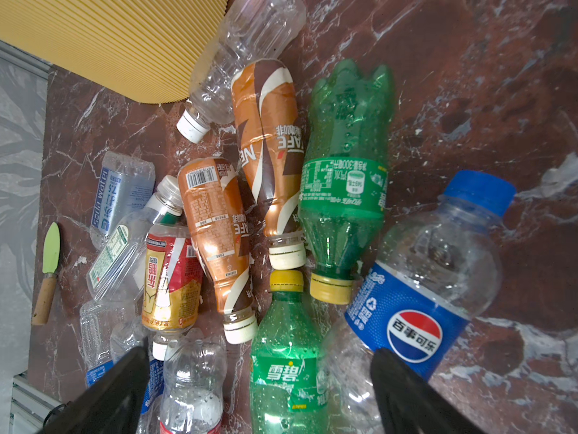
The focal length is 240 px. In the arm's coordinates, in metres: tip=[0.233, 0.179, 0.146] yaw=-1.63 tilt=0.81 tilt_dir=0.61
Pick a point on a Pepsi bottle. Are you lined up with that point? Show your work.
Pepsi bottle: at (433, 281)
Spot straight below the gripper: (341, 301)
Error right in the picture: about 0.063 m
Error up in the picture: about 0.024 m
Picture right, in the arm's axes = (cos(yaw), sin(yaw)) = (cos(-1.63), sin(-1.63)) = (-0.059, -0.998)
Picture up, in the arm's axes = (-sin(yaw), cos(yaw)) = (0.998, -0.059)
Move = error right * picture right + error up * picture up = 0.063 * (-0.059, -0.998) + 0.024 * (0.998, -0.059) = (0.020, -0.064) m
New position = tip + move = (0.233, 0.179) + (0.020, -0.064) = (0.253, 0.115) m
Length of the move = sqrt(0.020^2 + (-0.064)^2) = 0.067 m
Lined up (within 0.02 m)? 0.067 >= 0.02, so no
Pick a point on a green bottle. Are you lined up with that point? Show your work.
Green bottle: at (353, 101)
Spot straight below the gripper: (341, 301)
Error right in the picture: about 0.028 m
Error up in the picture: about 0.133 m
Picture right, in the arm's axes = (cos(yaw), sin(yaw)) = (cos(-1.63), sin(-1.63)) = (-0.059, -0.998)
Picture up, in the arm's axes = (-sin(yaw), cos(yaw)) = (0.998, -0.059)
Move = error right * picture right + error up * picture up = 0.028 * (-0.059, -0.998) + 0.133 * (0.998, -0.059) = (0.131, -0.036) m
New position = tip + move = (0.233, 0.179) + (0.131, -0.036) = (0.364, 0.143) m
Length of the move = sqrt(0.131^2 + (-0.036)^2) = 0.136 m
Lined up (within 0.02 m)? 0.136 >= 0.02, so no
